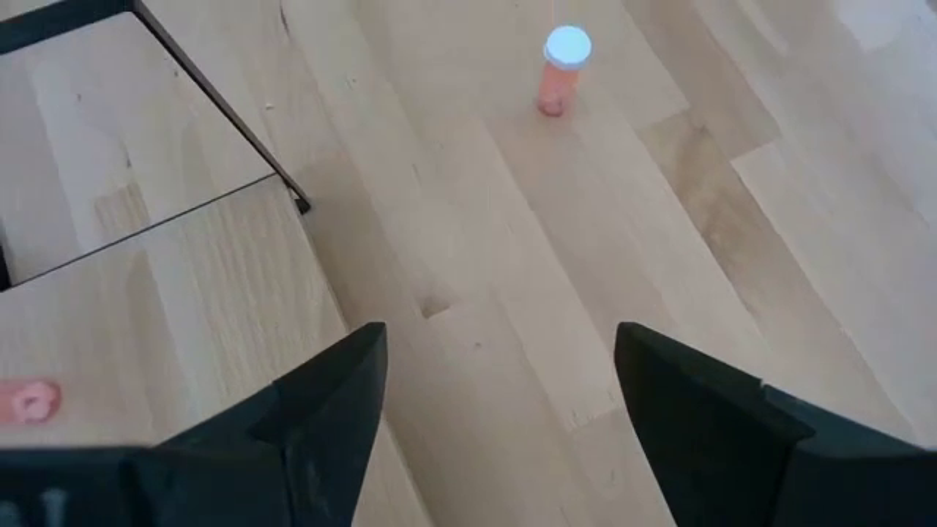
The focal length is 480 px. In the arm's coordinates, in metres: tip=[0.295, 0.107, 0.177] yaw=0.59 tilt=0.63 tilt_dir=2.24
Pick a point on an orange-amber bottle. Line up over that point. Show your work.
Orange-amber bottle: pixel (567, 50)
Where the gripper would land: (506, 377)
Offset right in the image ≈ 0.038 m
Offset up in the image ≈ 0.185 m
Image right, in the arm's axes = (cos(yaw), sin(yaw)) = (cos(0.59), sin(0.59)) = (0.831, 0.556)
Image up, in the arm's axes = (-sin(yaw), cos(yaw)) = (-0.556, 0.831)
Move = offset right * image right + offset up * image up = 0.038 * (0.831, 0.556) + 0.185 * (-0.556, 0.831) = (-0.071, 0.175) m
New position = tip + move = (0.295, 0.107) + (-0.071, 0.175) = (0.224, 0.282) m
Length of the move = sqrt((-0.071)^2 + 0.175^2) = 0.189 m
Lined up before the move (within 0.02 m)? 0.189 >= 0.02, so no
